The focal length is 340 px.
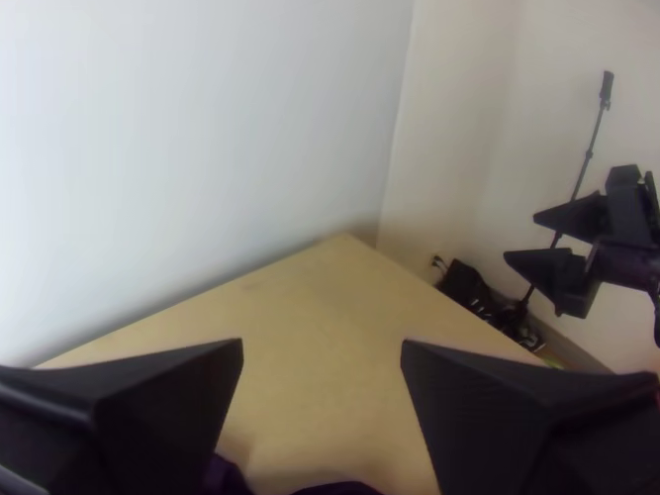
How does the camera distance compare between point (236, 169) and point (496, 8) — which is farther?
point (496, 8)

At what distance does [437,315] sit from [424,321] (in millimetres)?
39

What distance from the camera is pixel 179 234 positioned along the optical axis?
25.21 inches

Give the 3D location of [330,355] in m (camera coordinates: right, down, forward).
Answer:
(0.002, 0.181, 0.550)

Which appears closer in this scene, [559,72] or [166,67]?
[166,67]

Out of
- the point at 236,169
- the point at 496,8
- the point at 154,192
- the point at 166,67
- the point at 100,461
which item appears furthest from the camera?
the point at 496,8

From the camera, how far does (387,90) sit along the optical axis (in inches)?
35.74

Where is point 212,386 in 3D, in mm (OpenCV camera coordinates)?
(-31, 37, 81)

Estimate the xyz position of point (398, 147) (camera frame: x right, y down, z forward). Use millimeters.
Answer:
(221, -325, 1057)

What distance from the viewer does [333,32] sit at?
0.678m

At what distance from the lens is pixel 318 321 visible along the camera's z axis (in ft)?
2.017

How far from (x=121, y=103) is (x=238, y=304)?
0.426 metres

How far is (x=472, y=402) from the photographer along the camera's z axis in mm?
67

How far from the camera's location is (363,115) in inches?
34.73

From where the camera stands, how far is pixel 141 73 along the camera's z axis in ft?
1.468

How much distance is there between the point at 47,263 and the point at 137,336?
8.56 inches

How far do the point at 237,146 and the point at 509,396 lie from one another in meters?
0.678

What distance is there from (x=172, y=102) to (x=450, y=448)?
616mm

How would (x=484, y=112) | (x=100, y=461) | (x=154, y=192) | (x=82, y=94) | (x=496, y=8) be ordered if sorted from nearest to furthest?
(x=100, y=461) < (x=82, y=94) < (x=154, y=192) < (x=496, y=8) < (x=484, y=112)

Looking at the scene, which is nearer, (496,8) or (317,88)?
(317,88)

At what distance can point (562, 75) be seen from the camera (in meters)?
1.011

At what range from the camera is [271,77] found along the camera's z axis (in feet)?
2.072

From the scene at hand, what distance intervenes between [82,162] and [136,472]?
56.8 centimetres
